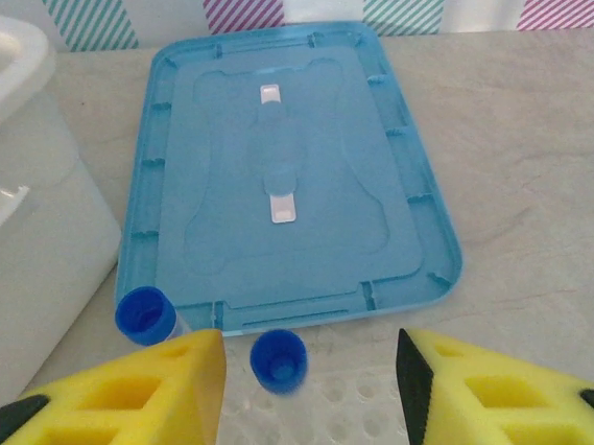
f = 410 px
the lid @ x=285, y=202 is the destination; in depth from the camera, the blue cap @ x=279, y=356 goes farther
Looking at the lid, you'd find the gripper off to the right in this shot.
In image terms, the vertical direction the lid must move to reach the blue cap @ x=279, y=356 is down.
